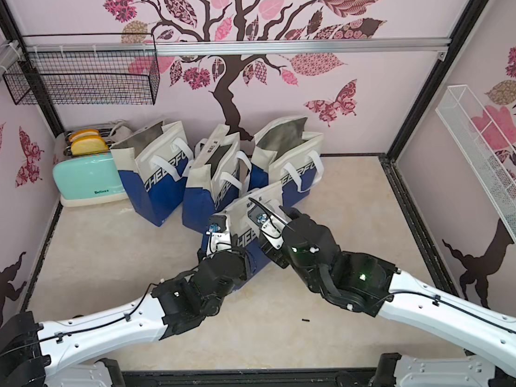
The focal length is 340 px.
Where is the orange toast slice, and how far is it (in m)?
(79, 133), 1.026 m
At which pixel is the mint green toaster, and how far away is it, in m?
(79, 179), 0.997 m
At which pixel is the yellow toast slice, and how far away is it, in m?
(85, 145), 0.997 m
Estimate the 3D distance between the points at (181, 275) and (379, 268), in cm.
32.4
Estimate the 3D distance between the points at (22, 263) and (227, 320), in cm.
60.5
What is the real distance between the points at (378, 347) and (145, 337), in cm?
60.9
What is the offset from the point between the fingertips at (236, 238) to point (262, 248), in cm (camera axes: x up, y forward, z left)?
0.0, -12.5, -4.2
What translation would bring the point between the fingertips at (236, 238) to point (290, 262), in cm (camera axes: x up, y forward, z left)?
-1.5, -17.9, -8.4
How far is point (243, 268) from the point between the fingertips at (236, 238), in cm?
19.9
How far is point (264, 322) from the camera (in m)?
0.867
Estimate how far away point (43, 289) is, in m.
0.925
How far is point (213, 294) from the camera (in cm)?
57.3
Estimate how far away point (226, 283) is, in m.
0.553
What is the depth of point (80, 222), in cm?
107.1
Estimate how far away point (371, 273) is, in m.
0.498
